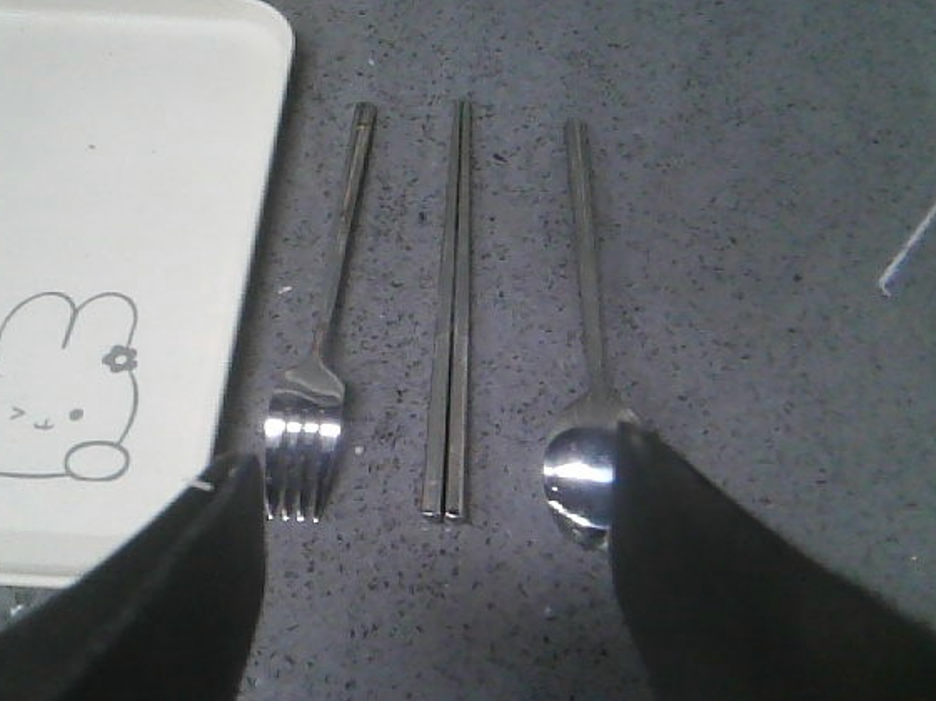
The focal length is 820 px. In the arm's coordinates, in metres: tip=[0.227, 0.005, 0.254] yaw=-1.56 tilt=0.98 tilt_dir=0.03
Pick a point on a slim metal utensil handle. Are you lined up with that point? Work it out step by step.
Slim metal utensil handle: at (578, 149)
Where the gripper would land, going straight down: (464, 693)
Gap right in the picture ≈ 0.056 m
Gap up in the picture ≈ 0.205 m
Picture right, in the arm's axes = (cos(yaw), sin(yaw)) = (cos(-1.56), sin(-1.56)) = (0.011, -1.000)
Picture up, in the arm's axes = (-sin(yaw), cos(yaw)) = (1.000, 0.011)
Move = gap right × picture right + gap up × picture up = 0.056 × (0.011, -1.000) + 0.205 × (1.000, 0.011) = (0.206, -0.054) m
Goal = tip + move = (0.227, 0.005) + (0.206, -0.054) = (0.433, -0.049) m
Length of the move = √(0.206² + (-0.054)²) = 0.213 m
Lined up (within 0.02 m)? 0.213 ≥ 0.02, so no
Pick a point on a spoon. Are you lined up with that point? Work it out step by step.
Spoon: at (578, 458)
Where the gripper would land, going straight down: (464, 693)
Gap right in the picture ≈ 0.041 m
Gap up in the picture ≈ 0.070 m
Picture right, in the arm's axes = (cos(yaw), sin(yaw)) = (cos(-1.56), sin(-1.56)) = (0.011, -1.000)
Picture up, in the arm's axes = (-sin(yaw), cos(yaw)) = (1.000, 0.011)
Move = gap right × picture right + gap up × picture up = 0.041 × (0.011, -1.000) + 0.070 × (1.000, 0.011) = (0.070, -0.040) m
Goal = tip + move = (0.227, 0.005) + (0.070, -0.040) = (0.297, -0.035) m
Length of the move = √(0.070² + (-0.040)²) = 0.081 m
Lined up (within 0.02 m)? 0.081 ≥ 0.02, so no
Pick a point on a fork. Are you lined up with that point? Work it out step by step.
Fork: at (304, 421)
Where the gripper would land, going straight down: (464, 693)
Gap right in the picture ≈ -0.051 m
Gap up in the picture ≈ 0.083 m
Picture right, in the arm's axes = (cos(yaw), sin(yaw)) = (cos(-1.56), sin(-1.56)) = (0.011, -1.000)
Picture up, in the arm's axes = (-sin(yaw), cos(yaw)) = (1.000, 0.011)
Move = gap right × picture right + gap up × picture up = -0.051 × (0.011, -1.000) + 0.083 × (1.000, 0.011) = (0.082, 0.052) m
Goal = tip + move = (0.227, 0.005) + (0.082, 0.052) = (0.309, 0.057) m
Length of the move = √(0.082² + 0.052²) = 0.097 m
Lined up (within 0.02 m)? 0.097 ≥ 0.02, so no
